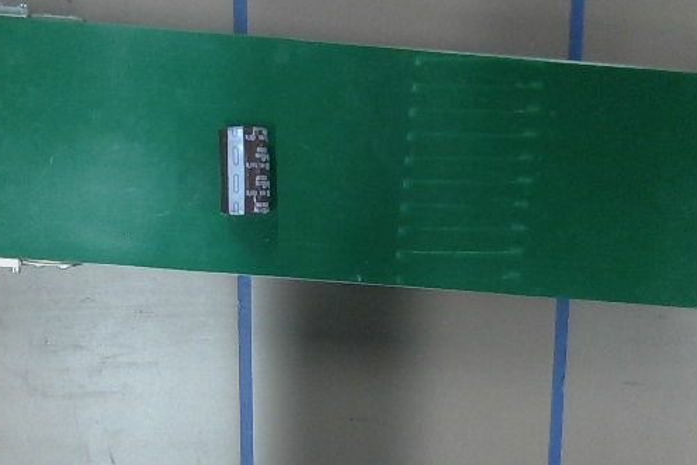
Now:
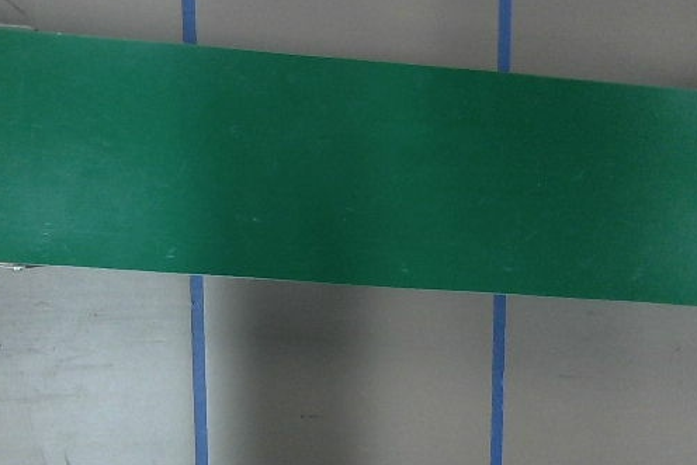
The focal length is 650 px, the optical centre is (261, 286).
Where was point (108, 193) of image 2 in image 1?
[156, 189]
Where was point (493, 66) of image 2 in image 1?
[561, 53]
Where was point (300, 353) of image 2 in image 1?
[349, 353]
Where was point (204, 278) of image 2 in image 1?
[249, 277]
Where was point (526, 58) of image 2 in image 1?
[597, 44]
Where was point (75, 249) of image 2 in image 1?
[122, 247]
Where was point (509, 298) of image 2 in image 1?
[569, 301]
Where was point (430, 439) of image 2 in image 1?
[484, 444]
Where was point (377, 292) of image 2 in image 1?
[431, 292]
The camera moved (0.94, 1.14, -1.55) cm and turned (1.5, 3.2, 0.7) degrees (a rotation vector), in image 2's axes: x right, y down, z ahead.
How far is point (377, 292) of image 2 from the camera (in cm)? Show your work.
In image 1: (431, 292)
Lens distortion: small
With the camera's turn undone = (431, 292) rotated by (-1.5, -3.2, -0.7) degrees = (393, 307)
Disparity in x = 393 - 377 = 16 px
Pixels from centre = 393 - 261 = 132 px
Depth = (focal length * move right - pixels from centre * move ahead) / disparity = (650 * 0.94 - 132 * (-1.55)) / 16 = (611 - (-204.6)) / 16 = 815.6 / 16 = 51.0 cm
